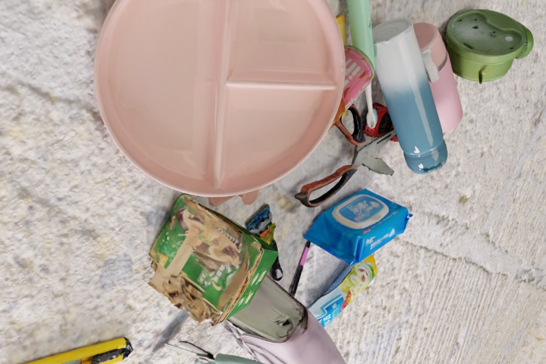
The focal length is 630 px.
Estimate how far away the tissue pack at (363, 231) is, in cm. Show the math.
Edge pixels: (303, 237), (410, 214)
Physical span parallel to the image plane ≈ 16.3 cm
Span in the image = sqrt((410 - 303)^2 + (237 - 214)^2) = 109 px
Depth = focal length * physical span / span in the image = 630 * 16.3 / 109 = 94.2 cm
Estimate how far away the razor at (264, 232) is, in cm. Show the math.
Edge pixels: (257, 209), (279, 281)
Physical span parallel to the image plane ≈ 10.2 cm
Span in the image = sqrt((279 - 257)^2 + (281 - 209)^2) = 75 px
Depth = focal length * physical span / span in the image = 630 * 10.2 / 75 = 85.7 cm
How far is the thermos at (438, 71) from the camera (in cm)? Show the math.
Edge pixels: (425, 22), (455, 128)
Physical span parallel to the image plane ≈ 16.3 cm
Span in the image = sqrt((455 - 425)^2 + (128 - 22)^2) = 110 px
Depth = focal length * physical span / span in the image = 630 * 16.3 / 110 = 93.4 cm
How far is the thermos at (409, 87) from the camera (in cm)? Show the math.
Edge pixels: (386, 22), (429, 172)
Physical span parallel to the image plane ≈ 21.4 cm
Span in the image = sqrt((429 - 386)^2 + (172 - 22)^2) = 156 px
Depth = focal length * physical span / span in the image = 630 * 21.4 / 156 = 86.4 cm
